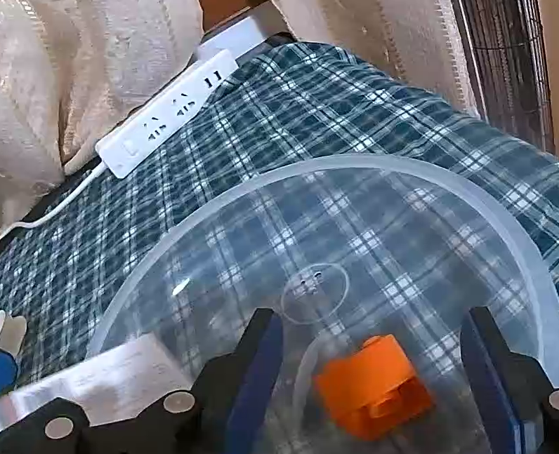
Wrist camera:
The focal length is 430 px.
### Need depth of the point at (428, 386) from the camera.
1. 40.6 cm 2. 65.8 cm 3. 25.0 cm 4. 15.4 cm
4

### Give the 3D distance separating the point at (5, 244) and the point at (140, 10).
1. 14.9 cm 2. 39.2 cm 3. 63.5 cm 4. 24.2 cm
2

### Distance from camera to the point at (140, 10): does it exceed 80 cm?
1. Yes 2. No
2

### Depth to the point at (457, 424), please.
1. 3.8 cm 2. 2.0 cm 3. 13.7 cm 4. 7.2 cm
3

